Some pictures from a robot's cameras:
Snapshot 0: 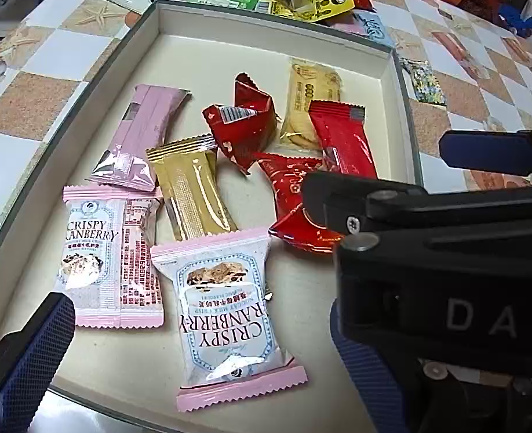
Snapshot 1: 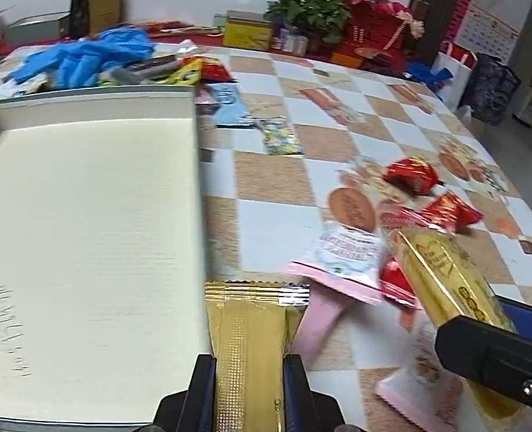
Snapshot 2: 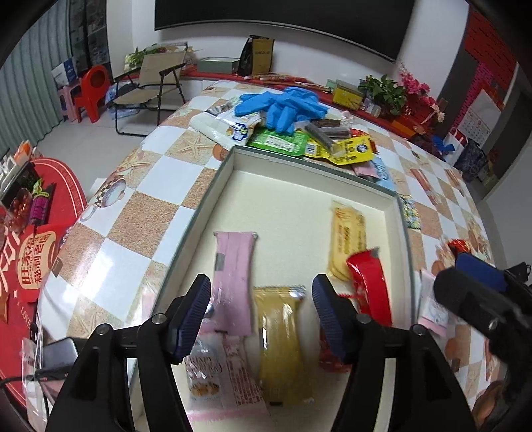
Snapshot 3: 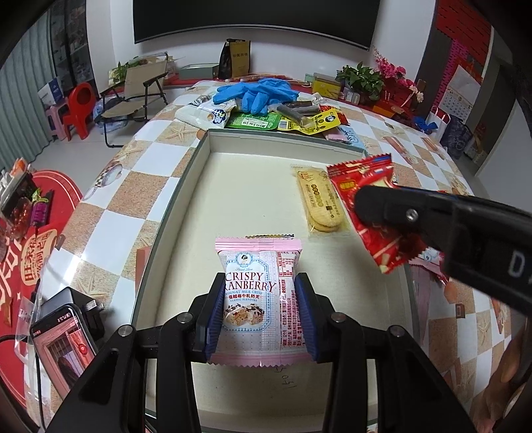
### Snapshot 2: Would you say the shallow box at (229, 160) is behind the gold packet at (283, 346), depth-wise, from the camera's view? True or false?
True

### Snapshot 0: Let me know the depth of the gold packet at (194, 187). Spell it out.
One hundred eighty millimetres

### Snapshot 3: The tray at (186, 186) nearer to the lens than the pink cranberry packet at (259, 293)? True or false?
False

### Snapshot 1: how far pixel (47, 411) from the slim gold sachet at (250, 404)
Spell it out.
One hundred six millimetres

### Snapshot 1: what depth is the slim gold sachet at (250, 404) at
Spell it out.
Ninety-seven millimetres

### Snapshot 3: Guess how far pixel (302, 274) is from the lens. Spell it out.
One hundred eleven millimetres

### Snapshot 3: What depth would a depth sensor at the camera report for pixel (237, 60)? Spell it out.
One thousand twenty-two millimetres

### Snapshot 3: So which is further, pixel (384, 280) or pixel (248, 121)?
Pixel (248, 121)

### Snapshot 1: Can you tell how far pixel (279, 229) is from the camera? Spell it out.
Two hundred forty-six millimetres

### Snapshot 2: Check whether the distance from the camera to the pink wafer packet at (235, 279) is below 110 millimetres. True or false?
False

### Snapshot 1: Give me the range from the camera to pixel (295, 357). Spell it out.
One hundred eight millimetres

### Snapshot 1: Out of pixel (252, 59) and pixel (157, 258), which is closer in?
Pixel (157, 258)

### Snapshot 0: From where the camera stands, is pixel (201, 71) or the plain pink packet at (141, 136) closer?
The plain pink packet at (141, 136)

